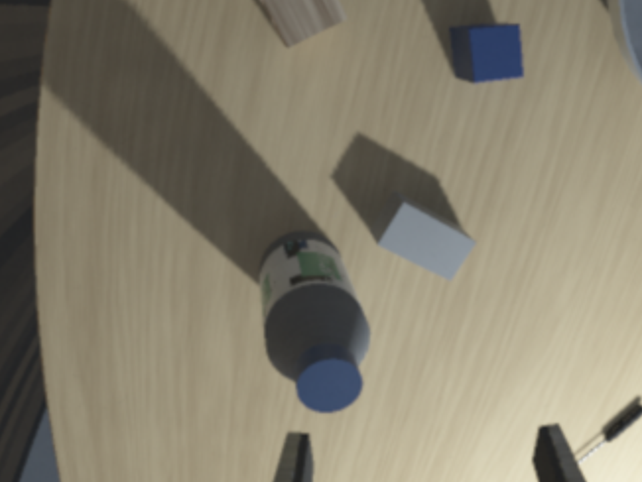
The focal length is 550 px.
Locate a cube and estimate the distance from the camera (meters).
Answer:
[487, 52], 0.276 meters

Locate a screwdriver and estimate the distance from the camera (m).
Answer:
[619, 427], 0.442 m

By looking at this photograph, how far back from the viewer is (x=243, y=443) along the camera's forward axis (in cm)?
39.4

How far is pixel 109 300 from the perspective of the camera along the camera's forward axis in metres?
0.336

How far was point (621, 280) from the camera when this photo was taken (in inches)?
15.18

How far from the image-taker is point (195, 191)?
0.318 metres

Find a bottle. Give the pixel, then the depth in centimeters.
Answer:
(314,319), 25.0 centimeters

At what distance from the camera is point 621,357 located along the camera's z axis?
41.8cm

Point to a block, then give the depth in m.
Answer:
[422, 237], 0.322 m

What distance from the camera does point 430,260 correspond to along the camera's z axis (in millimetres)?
329

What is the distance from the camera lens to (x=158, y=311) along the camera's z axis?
1.127ft
